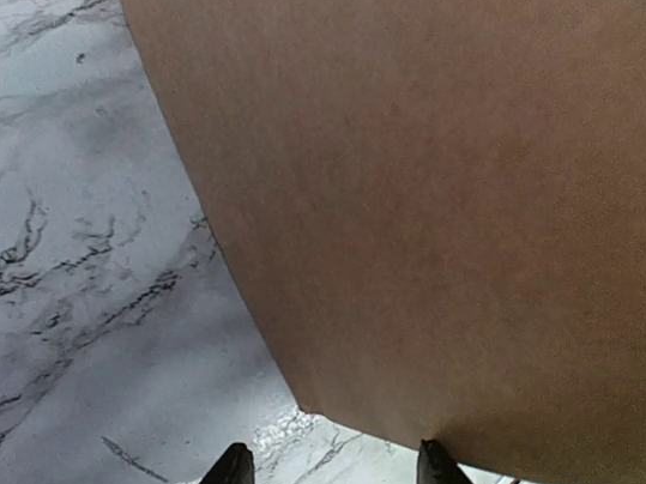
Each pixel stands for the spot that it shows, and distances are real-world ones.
Say how far the spot at pixel <165, 374> is from the spot at pixel <181, 398>.
11 millimetres.
Which is closer to where the photo was taken from, the spot at pixel <536, 198> or the spot at pixel <181, 398>?
A: the spot at pixel <181, 398>
B: the spot at pixel <536, 198>
B
Which of these two is further from the camera: the spot at pixel <336, 235>, the spot at pixel <95, 182>?
A: the spot at pixel <336, 235>
B: the spot at pixel <95, 182>
B
What is the distance between the spot at pixel <336, 235> and the spot at pixel <37, 411>, measured point to point?
A: 123 millimetres
B: 395 millimetres
C: 221 millimetres
A
is the spot at pixel <165, 374> further away than 60 millimetres from cam
A: No
B: Yes
B
